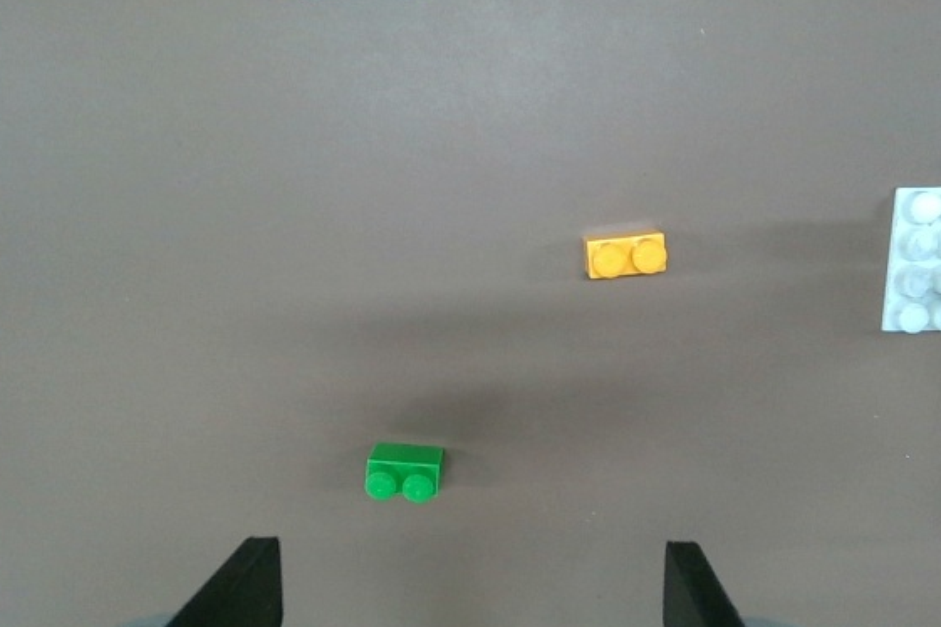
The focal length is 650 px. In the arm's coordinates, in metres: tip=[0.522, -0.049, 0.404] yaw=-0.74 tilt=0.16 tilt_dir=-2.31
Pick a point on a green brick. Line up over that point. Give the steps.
Green brick: at (405, 470)
Spot straight below the gripper: (503, 264)
Offset right in the picture ≈ -0.089 m
Offset up in the picture ≈ -0.174 m
Picture right, in the arm's axes = (cos(yaw), sin(yaw)) = (cos(-0.74), sin(-0.74)) = (0.738, -0.674)
Picture up, in the arm's axes = (-sin(yaw), cos(yaw)) = (0.674, 0.738)
Move = offset right · picture right + offset up · picture up = -0.089 · (0.738, -0.674) + (-0.174) · (0.674, 0.738) = (-0.183, -0.068) m
Goal = tip + move = (0.522, -0.049) + (-0.183, -0.068) = (0.339, -0.117) m
Length of the move = √((-0.183)² + (-0.068)²) = 0.195 m
Lined up already (within 0.02 m)? 0.195 ≥ 0.02, so no
